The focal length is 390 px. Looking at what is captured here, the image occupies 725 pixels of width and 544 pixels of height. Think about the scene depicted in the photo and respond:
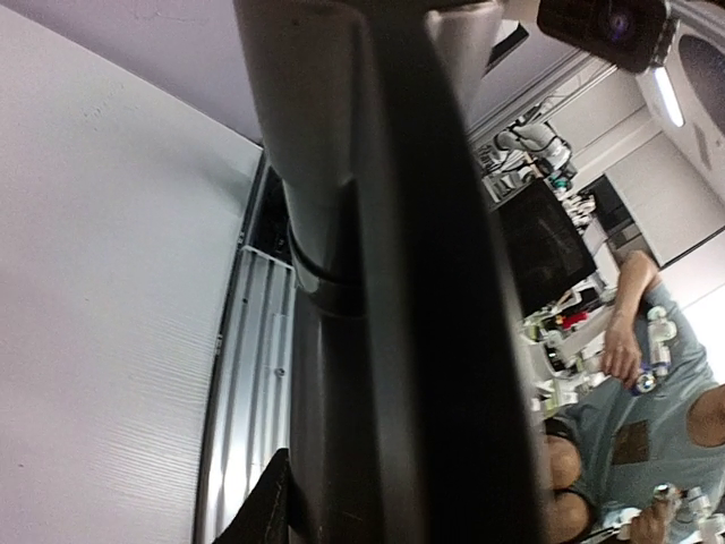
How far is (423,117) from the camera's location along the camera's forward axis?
0.146 feet

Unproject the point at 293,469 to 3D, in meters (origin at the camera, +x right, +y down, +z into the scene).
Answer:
(-0.013, 0.046, 0.077)

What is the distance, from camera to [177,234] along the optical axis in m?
0.48

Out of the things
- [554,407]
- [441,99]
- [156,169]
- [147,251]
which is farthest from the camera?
[554,407]

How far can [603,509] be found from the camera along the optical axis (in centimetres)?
71.6

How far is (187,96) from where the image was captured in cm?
62.5

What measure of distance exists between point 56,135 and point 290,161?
0.55 m

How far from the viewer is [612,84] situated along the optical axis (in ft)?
13.55

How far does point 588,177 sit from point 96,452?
6323 millimetres

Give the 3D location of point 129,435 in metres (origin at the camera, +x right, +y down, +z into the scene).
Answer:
(-0.222, 0.170, 0.315)

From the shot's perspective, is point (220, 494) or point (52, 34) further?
point (52, 34)

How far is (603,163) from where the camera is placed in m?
4.88

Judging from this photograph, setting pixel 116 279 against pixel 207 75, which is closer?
pixel 116 279

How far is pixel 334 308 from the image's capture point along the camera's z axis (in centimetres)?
8.2

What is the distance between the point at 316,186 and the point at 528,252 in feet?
5.35

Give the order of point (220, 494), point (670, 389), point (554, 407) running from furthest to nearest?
point (554, 407)
point (670, 389)
point (220, 494)

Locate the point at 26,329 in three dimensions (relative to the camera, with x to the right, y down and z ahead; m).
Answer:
(-0.326, 0.064, 0.286)

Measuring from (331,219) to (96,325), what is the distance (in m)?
0.40

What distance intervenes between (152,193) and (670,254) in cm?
514.9

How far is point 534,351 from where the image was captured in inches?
35.81

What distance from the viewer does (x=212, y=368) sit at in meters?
0.42

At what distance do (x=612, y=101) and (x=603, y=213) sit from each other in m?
1.67

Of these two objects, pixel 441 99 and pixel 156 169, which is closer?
pixel 441 99
